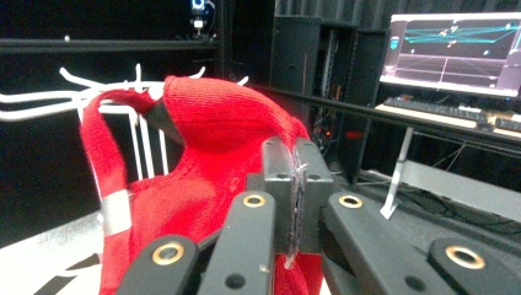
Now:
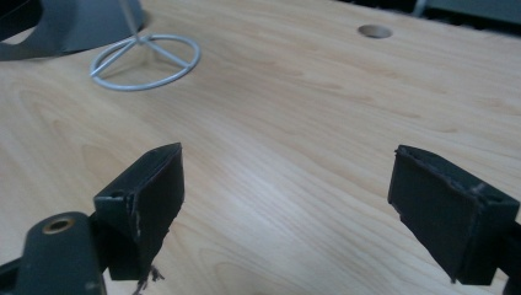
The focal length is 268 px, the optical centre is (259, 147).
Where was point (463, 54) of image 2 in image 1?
out of view
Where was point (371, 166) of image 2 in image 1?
out of view
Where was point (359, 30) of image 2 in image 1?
out of view
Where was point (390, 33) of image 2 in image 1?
out of view
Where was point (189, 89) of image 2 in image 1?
out of view
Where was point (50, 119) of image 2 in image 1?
out of view
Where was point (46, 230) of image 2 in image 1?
on the gripper
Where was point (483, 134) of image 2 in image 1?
out of view
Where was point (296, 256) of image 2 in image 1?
out of view
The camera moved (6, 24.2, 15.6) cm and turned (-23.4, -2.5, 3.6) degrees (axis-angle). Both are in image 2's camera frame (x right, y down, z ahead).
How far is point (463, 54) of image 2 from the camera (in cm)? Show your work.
Same point in image 1: out of view, so can't triangulate
Depth ≈ 34.6 cm
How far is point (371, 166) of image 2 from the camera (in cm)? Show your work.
Same point in image 1: out of view, so can't triangulate
Depth ≈ 22.3 cm
